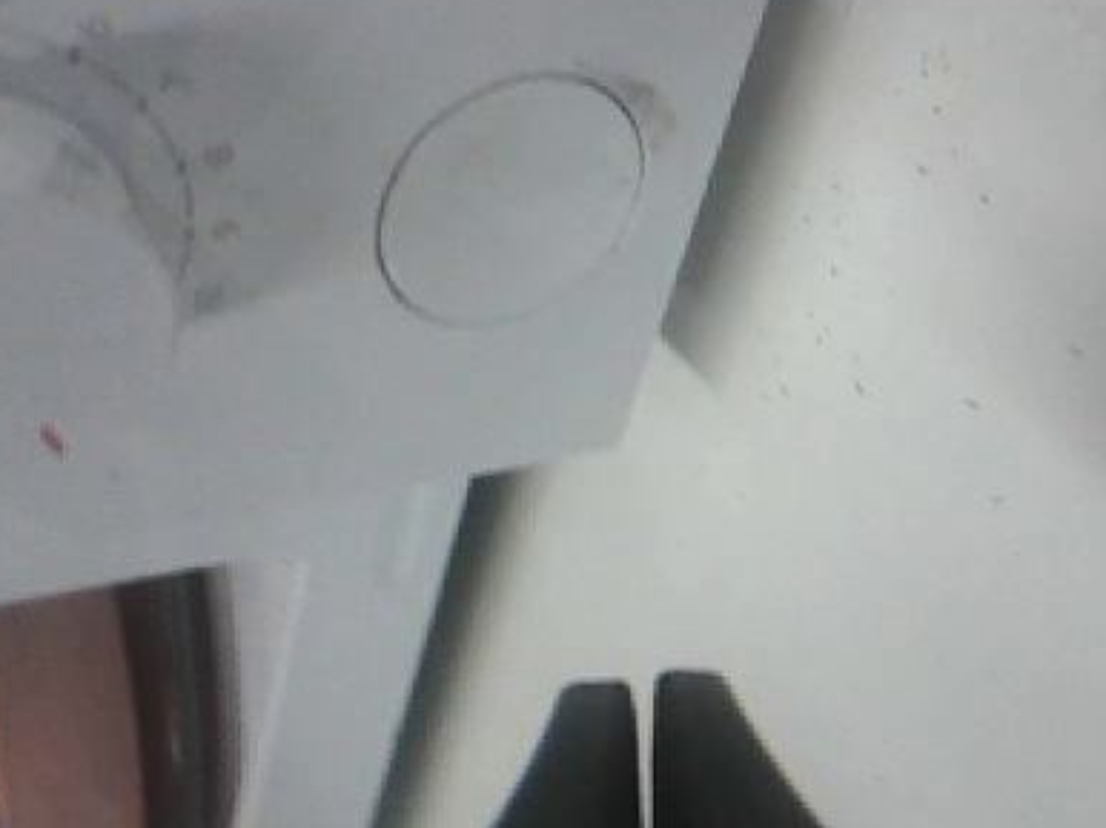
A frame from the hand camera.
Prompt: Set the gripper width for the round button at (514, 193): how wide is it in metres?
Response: 0.034

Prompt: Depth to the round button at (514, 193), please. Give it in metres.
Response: 0.168

